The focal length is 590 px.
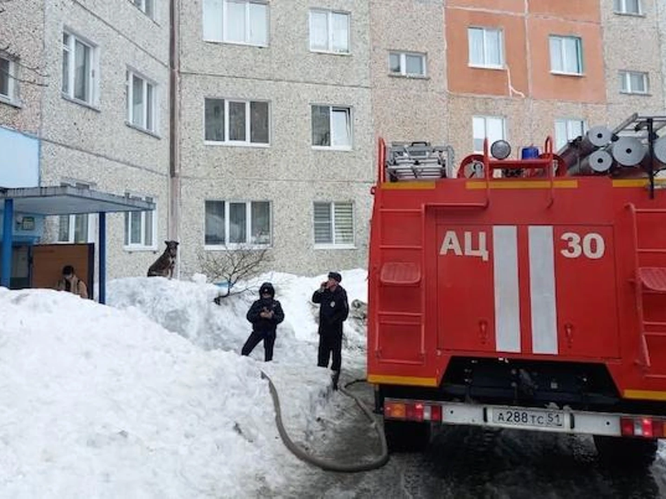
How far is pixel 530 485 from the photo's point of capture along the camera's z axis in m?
5.06

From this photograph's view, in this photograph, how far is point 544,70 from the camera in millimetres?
21257

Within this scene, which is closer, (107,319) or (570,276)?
(570,276)

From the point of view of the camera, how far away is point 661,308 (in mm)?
4590

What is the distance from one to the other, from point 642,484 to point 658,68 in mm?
22152

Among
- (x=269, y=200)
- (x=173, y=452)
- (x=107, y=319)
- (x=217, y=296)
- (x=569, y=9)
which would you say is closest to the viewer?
(x=173, y=452)

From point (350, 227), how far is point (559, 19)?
11443 millimetres

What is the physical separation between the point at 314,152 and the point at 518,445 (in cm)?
1257

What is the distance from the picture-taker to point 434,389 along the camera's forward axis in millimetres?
5033

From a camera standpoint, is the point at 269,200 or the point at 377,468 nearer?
the point at 377,468

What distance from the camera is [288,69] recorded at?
17.5m

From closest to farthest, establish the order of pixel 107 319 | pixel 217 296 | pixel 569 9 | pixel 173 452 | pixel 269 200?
pixel 173 452 < pixel 107 319 < pixel 217 296 < pixel 269 200 < pixel 569 9

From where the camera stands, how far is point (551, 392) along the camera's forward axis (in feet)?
16.2

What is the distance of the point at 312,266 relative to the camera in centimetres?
1701

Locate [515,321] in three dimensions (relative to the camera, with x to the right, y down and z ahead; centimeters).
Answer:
(147, 58, 487)

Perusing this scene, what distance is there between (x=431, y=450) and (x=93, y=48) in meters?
11.0

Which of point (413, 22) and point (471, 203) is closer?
point (471, 203)

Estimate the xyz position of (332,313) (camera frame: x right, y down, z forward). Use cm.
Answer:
(-2, 95, 881)

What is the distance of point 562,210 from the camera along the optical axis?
194 inches

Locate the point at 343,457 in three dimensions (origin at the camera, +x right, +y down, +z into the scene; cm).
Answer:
(10, 200, 570)

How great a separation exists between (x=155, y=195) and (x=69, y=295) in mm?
8509

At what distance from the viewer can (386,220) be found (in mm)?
5080

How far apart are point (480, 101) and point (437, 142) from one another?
236 cm
